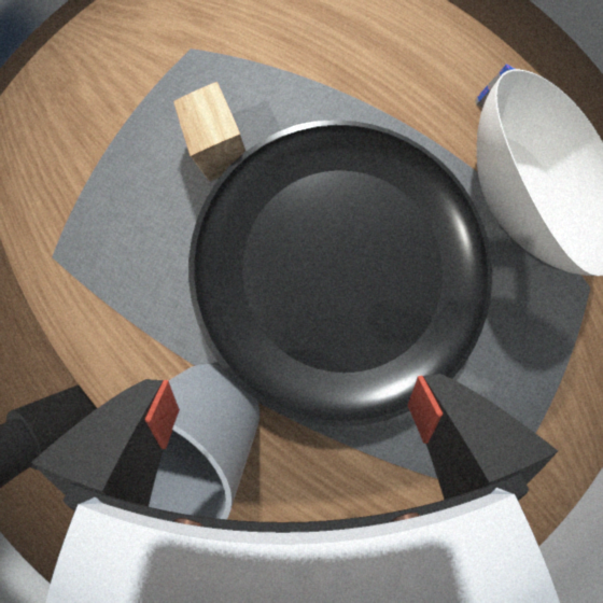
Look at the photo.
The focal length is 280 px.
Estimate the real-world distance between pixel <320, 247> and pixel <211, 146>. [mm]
116mm.
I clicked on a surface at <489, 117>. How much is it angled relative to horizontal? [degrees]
82°.
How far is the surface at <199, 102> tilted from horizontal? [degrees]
0°.
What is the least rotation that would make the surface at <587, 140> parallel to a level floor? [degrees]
80°.
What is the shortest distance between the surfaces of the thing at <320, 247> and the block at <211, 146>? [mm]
6mm.
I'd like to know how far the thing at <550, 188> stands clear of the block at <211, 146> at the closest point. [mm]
191mm.
